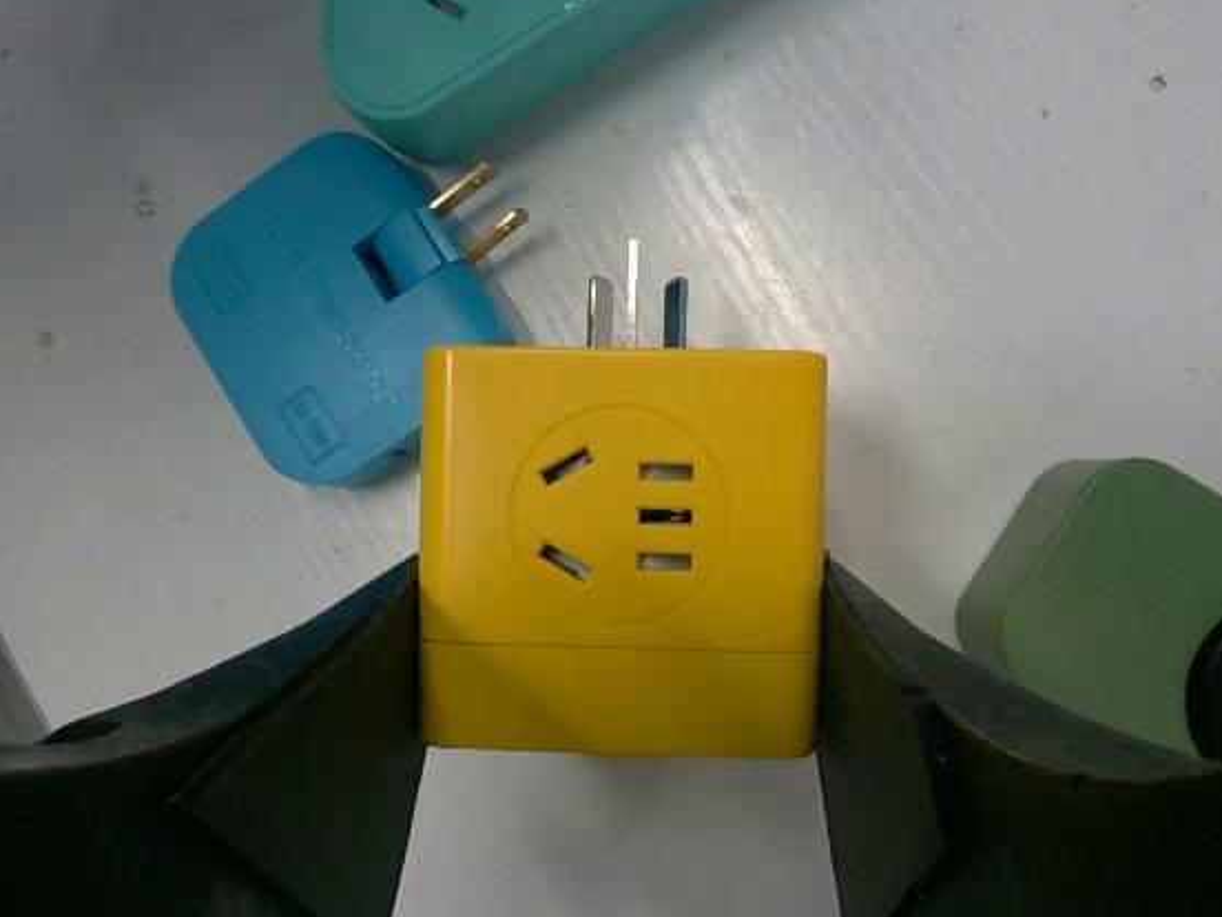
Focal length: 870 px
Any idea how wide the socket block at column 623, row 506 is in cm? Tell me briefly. Around 5.7 centimeters across.
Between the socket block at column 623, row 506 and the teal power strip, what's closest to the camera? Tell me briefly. The nearer one is the socket block.
